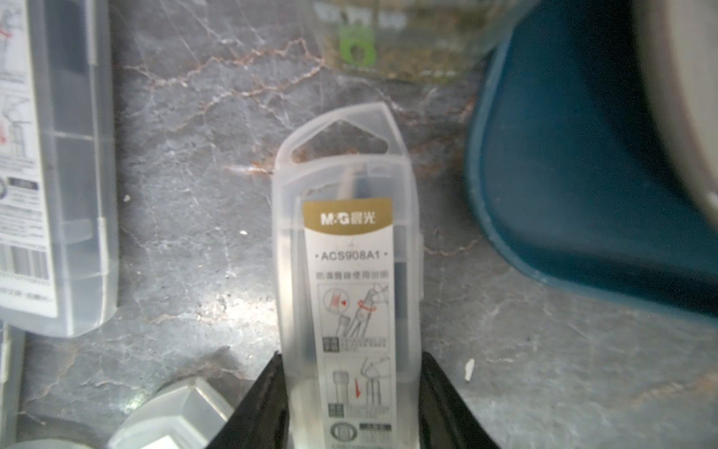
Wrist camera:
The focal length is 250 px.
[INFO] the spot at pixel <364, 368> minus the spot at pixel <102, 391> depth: -41 mm
